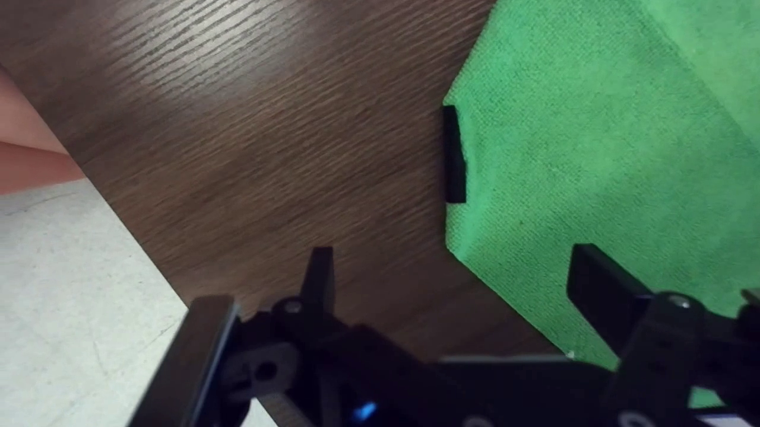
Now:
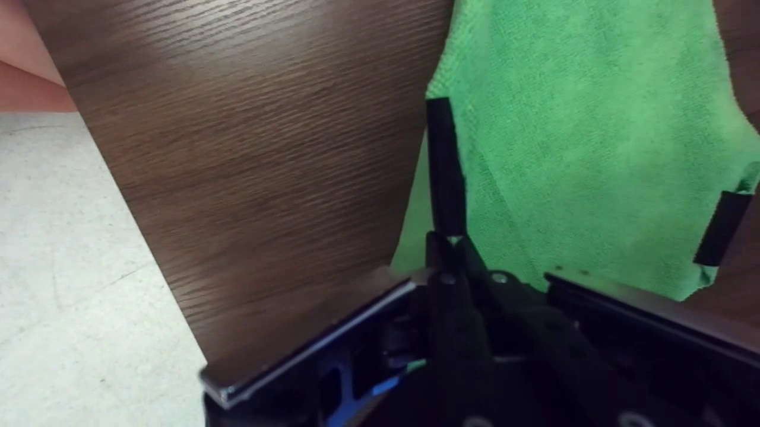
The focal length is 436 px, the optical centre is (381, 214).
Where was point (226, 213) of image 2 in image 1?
[279, 269]
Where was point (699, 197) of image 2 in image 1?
out of view
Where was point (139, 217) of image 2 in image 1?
[183, 293]
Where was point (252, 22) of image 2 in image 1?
[273, 48]
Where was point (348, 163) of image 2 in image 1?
[408, 187]
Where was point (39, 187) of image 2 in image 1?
[63, 258]
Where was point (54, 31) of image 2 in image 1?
[52, 104]
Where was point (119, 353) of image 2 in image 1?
hidden
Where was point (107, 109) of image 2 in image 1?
[127, 180]
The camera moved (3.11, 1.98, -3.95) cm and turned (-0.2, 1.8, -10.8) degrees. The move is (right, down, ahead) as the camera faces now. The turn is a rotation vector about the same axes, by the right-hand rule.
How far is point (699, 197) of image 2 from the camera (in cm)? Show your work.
Match in image 1: out of view, so can't triangulate
Depth ≈ 28.3 cm
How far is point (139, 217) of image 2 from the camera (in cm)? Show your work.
Match in image 1: (183, 293)
Lens distortion: small
Without the rotation = (183, 293) rotated by (0.2, -1.8, 10.8) degrees = (155, 252)
Parallax in y = 252 − 217 = 35 px
Pixels from centre = 252 − 214 = 38 px
Depth = (focal length × move down − pixels from centre × move ahead) ÷ parallax = (436 × 1.98 − 38 × (-3.95)) ÷ 35 = (863.28 − (-150.1)) ÷ 35 = 1013.38 ÷ 35 = 29.0 cm
